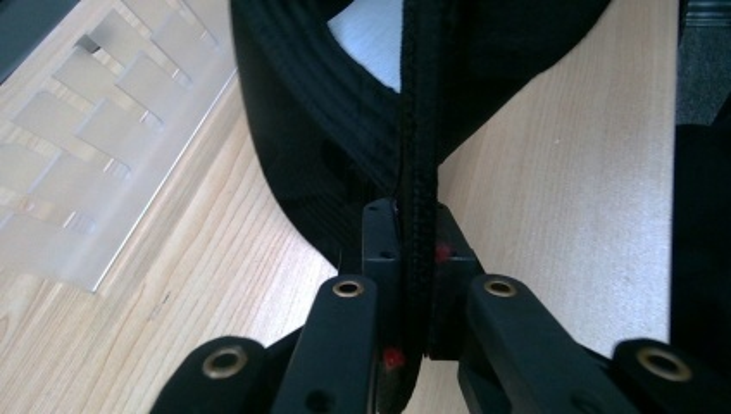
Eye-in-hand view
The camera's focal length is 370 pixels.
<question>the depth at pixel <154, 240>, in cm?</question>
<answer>24.5</answer>
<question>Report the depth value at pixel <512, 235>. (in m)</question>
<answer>0.188</answer>
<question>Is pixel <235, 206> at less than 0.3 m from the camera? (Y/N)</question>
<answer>Y</answer>
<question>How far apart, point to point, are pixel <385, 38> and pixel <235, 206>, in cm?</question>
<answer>16.3</answer>
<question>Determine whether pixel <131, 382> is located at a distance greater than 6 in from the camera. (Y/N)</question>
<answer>Y</answer>
